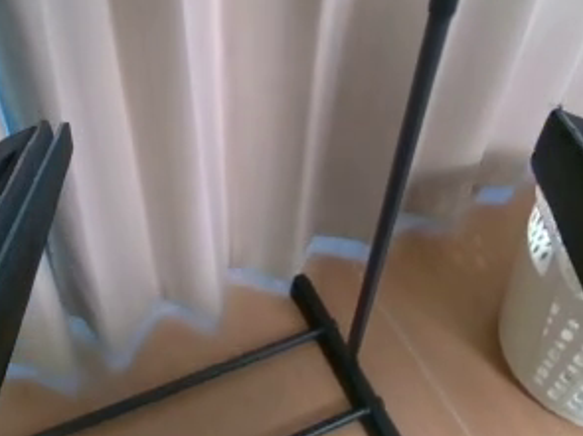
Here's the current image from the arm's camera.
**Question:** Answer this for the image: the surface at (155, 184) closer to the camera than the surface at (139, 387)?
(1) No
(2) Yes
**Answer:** 2

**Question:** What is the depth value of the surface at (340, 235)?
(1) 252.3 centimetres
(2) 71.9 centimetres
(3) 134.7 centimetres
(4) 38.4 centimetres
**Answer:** 3

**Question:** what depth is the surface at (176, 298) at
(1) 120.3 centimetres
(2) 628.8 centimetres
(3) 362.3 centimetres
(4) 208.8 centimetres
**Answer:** 1

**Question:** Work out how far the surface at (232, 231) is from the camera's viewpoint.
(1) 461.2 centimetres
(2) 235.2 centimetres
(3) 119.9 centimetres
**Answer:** 3

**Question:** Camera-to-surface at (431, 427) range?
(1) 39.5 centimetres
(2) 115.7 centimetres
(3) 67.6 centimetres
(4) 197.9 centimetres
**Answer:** 2

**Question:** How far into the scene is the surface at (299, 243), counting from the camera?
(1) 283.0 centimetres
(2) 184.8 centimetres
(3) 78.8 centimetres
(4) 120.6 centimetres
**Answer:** 4

